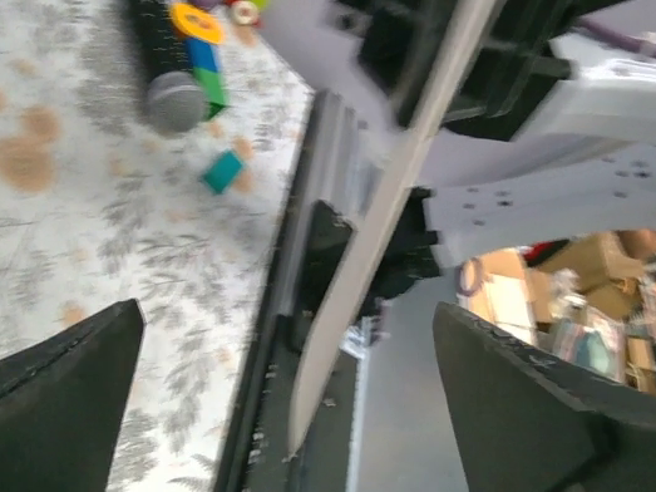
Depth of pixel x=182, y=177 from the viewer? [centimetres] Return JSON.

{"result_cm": 49.5}

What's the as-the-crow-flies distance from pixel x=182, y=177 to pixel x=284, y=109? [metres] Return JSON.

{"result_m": 0.216}

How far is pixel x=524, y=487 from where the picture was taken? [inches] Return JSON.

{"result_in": 3.7}

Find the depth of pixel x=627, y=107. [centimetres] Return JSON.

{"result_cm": 34.1}

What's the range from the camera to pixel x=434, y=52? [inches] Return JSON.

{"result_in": 5.5}

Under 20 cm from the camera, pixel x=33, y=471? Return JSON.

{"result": true}

